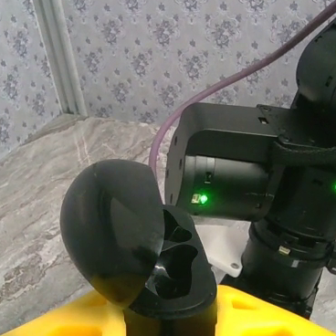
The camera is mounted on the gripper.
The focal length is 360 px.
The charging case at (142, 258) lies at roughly 6.6 cm from the camera.
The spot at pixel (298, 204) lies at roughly 22.6 cm from the camera.
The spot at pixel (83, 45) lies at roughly 77.2 cm from the camera.
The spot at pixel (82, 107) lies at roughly 86.0 cm from the camera.
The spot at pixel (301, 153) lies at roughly 19.8 cm from the camera.
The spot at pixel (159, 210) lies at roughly 7.3 cm from the camera.
